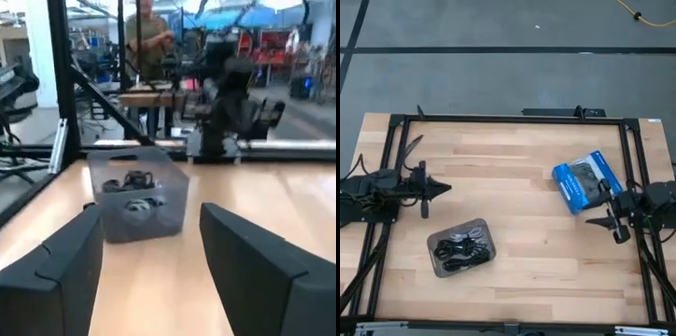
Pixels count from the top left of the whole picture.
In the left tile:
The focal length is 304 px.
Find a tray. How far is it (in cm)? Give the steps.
Pixel: (138, 198)
Edges: (95, 198), (187, 185)
Span in pixels = sqrt((187 - 95)^2 + (198 - 185)^2) = 93 px
True span ≈ 13.0 cm
Depth = focal length * true span / span in pixels = 304 * 13.0 / 93 = 42.5 cm
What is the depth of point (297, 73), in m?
4.479
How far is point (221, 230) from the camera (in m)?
0.090
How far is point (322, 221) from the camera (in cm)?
45.1
